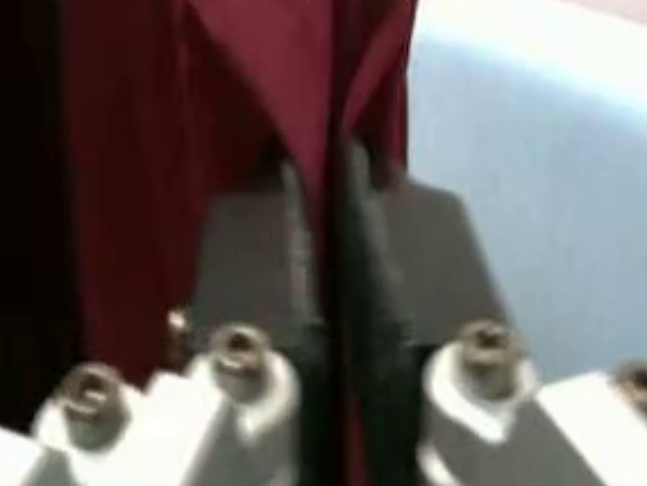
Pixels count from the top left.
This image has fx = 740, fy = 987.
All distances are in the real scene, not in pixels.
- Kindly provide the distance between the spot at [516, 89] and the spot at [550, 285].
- 13.4 centimeters
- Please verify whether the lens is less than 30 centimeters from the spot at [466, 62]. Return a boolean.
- false
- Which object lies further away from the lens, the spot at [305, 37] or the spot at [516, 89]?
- the spot at [516, 89]
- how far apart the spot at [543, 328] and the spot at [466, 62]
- 19.9 centimeters
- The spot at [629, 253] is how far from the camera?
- 62.5 centimeters
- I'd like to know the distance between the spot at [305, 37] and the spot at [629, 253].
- 56.1 centimeters
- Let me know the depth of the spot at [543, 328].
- 69.4 centimeters
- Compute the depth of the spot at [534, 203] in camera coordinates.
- 68.3 centimeters
